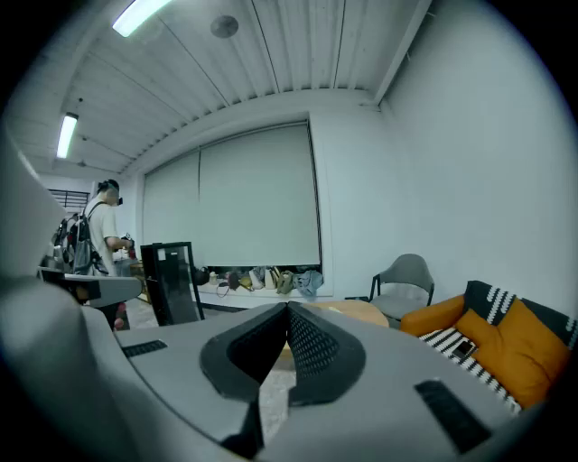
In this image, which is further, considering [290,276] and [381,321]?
[290,276]

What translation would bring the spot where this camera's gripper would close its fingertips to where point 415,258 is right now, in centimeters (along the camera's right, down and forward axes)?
(116.7, 17.8, 87.5)

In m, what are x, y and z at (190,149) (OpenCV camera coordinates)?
(-1.737, -1.479, 1.884)

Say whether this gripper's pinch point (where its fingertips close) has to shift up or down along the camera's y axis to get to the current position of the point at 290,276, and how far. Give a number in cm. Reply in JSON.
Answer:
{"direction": "down", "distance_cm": 45.0}

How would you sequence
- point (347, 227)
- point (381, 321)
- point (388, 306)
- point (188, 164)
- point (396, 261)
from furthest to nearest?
1. point (188, 164)
2. point (347, 227)
3. point (396, 261)
4. point (388, 306)
5. point (381, 321)

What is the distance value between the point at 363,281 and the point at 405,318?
860 millimetres

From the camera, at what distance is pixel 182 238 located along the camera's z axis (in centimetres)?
194.6

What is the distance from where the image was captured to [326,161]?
1483 millimetres

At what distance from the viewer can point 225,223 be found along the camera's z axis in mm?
1829

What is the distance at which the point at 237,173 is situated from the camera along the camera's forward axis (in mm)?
1805

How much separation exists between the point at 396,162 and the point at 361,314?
177.7cm

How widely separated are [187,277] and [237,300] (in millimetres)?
687

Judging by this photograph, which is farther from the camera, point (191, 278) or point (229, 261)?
point (229, 261)

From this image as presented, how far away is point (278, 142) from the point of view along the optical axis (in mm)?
1735

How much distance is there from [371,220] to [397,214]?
0.360 meters

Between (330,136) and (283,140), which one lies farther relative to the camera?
(283,140)

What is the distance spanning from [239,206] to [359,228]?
1.543 metres

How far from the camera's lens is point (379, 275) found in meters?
1.104

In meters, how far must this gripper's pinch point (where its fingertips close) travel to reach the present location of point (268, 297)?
1.629

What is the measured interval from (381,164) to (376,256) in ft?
3.668

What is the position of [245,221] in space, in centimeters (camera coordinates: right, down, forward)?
(-58.7, -15.8, 179.0)

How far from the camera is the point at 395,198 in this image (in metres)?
1.368

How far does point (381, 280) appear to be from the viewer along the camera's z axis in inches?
43.70

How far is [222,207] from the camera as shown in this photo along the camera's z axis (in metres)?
1.834

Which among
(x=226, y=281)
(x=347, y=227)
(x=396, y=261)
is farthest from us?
(x=226, y=281)

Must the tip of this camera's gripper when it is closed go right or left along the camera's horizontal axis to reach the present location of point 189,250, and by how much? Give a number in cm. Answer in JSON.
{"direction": "left", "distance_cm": 99.9}

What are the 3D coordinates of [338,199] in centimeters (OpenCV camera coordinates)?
(55.2, -37.5, 146.8)
